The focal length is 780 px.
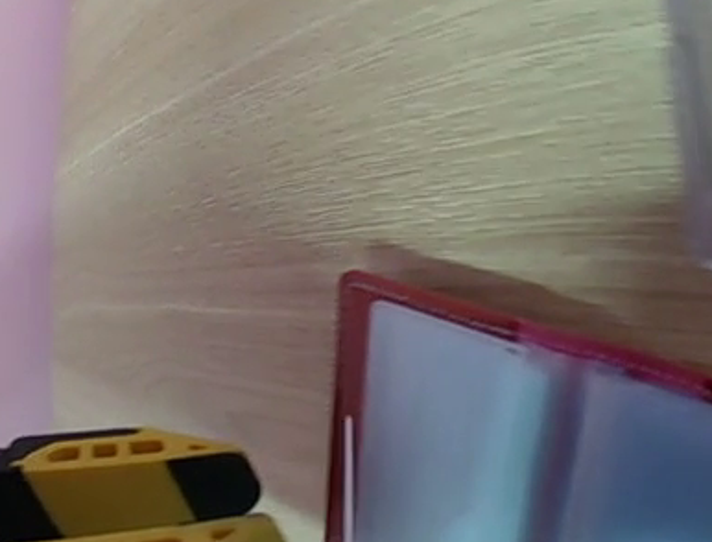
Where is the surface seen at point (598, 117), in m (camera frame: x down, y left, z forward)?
(-0.030, -0.046, 0.140)

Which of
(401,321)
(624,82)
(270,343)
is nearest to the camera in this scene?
(624,82)

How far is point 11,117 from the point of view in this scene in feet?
1.944

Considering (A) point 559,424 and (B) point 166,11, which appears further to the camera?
(B) point 166,11

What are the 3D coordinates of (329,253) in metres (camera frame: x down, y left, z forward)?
(-0.005, 0.007, 0.220)

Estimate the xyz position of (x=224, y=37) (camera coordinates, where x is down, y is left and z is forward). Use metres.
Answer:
(-0.091, 0.050, 0.289)

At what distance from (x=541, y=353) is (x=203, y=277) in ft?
0.595

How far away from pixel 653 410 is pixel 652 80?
5.8 cm

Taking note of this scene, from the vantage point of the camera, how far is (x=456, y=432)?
0.158 m

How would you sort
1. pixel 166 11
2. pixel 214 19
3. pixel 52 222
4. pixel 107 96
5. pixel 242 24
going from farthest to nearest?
pixel 52 222 > pixel 107 96 > pixel 166 11 > pixel 214 19 > pixel 242 24

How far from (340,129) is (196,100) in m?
0.115

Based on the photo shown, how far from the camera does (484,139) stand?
16.7 centimetres

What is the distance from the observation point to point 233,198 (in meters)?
0.275

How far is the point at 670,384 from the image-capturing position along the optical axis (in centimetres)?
11.8

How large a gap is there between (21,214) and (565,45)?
1.805 feet

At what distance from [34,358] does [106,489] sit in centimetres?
45.5

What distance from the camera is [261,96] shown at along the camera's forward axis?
10.26 inches

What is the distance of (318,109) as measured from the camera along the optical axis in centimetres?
22.8

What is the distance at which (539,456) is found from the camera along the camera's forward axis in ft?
0.453

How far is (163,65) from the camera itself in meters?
0.350

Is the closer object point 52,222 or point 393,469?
point 393,469

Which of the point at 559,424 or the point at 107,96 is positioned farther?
the point at 107,96

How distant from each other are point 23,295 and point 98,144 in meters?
0.215
